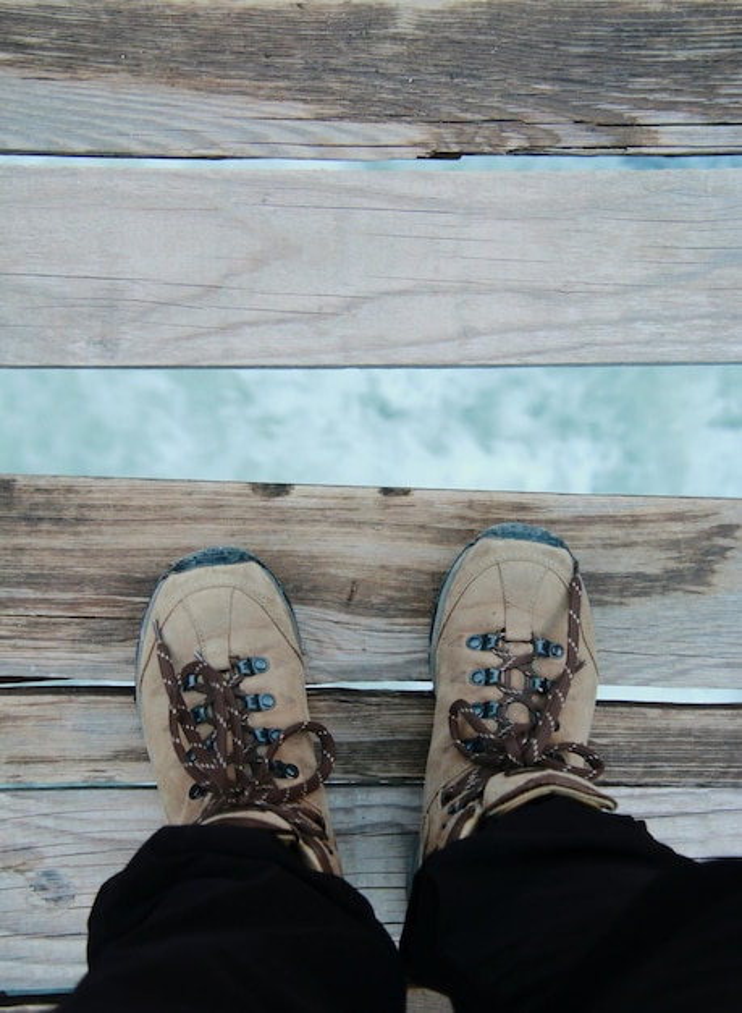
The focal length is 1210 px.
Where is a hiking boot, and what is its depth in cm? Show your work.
Position in the image: (508, 683)
Opposite edges: (472, 832), (527, 528)
Size in pixels = √((527 - 472)² + (832 - 528)²) = 309 px
True size ≈ 19.7 cm
Distance = focal length · true size / size in pixels = 1210 · 19.7 / 309 = 77.1 cm
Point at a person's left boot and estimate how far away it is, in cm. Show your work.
Position in the image: (233, 706)
Opposite edges: (188, 557), (314, 868)
Size in pixels = √((314 - 188)² + (868 - 557)²) = 336 px
True size ≈ 21.3 cm
Distance = focal length · true size / size in pixels = 1210 · 21.3 / 336 = 76.7 cm
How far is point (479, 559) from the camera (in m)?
0.77
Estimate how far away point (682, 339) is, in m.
0.77
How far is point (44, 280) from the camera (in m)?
0.77
